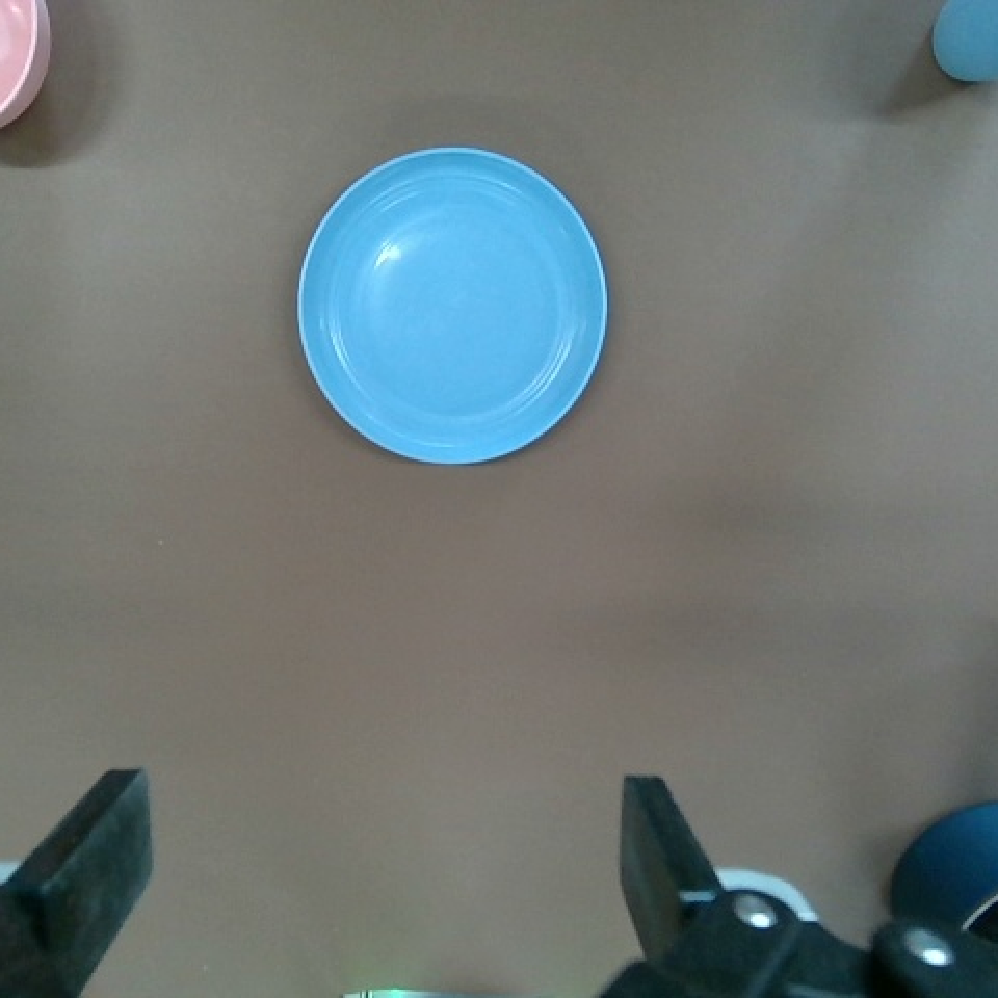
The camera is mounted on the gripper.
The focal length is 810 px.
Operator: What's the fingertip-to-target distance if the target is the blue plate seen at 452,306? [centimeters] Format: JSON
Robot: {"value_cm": 41.8}
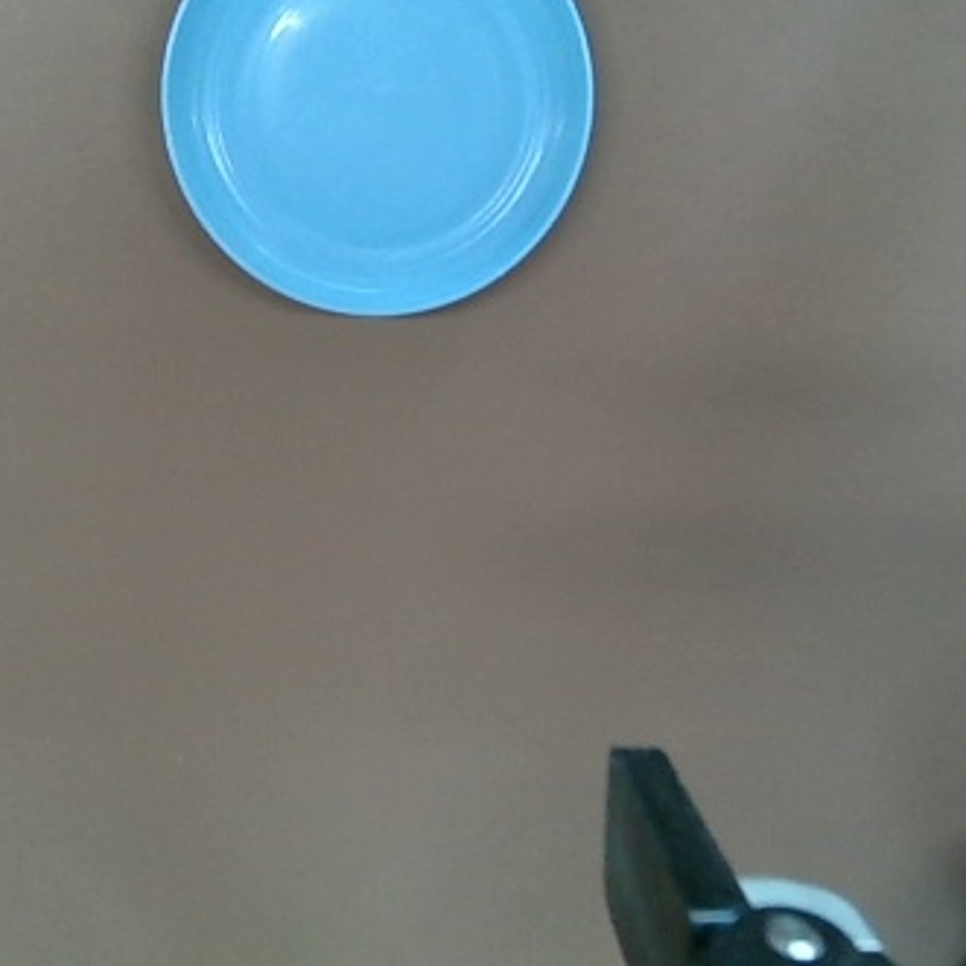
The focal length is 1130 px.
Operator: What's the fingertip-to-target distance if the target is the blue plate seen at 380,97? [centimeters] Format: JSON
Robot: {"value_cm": 41.9}
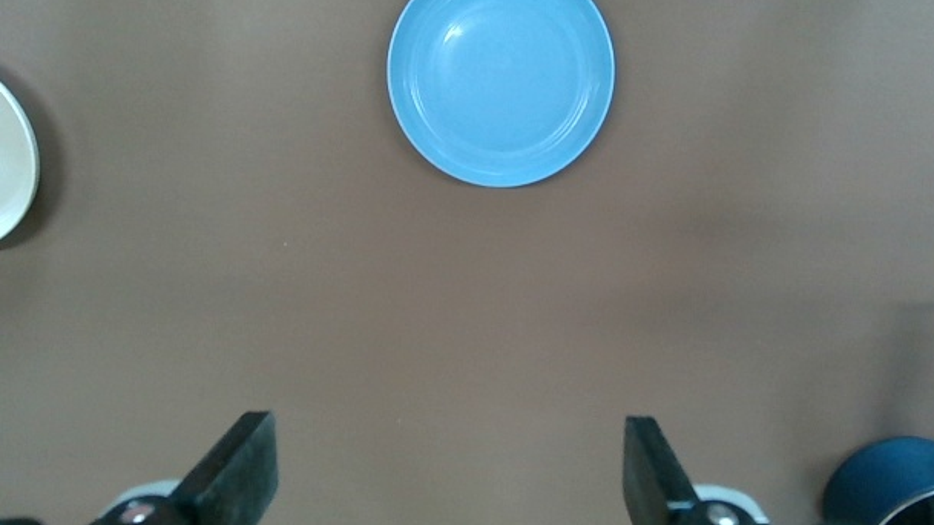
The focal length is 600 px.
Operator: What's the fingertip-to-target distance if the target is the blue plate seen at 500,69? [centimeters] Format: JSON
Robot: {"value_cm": 41.9}
